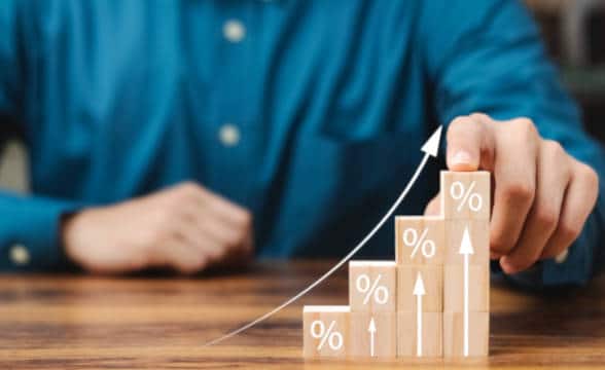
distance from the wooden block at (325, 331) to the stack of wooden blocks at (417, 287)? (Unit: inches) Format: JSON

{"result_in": 2.1}

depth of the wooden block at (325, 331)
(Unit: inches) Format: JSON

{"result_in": 27.7}

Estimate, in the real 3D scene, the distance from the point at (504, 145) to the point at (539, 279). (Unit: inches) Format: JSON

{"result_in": 7.5}

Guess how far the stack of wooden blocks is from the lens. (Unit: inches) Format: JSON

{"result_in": 27.5}

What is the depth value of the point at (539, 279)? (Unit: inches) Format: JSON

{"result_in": 35.5}

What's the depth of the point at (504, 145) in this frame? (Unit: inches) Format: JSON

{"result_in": 29.0}

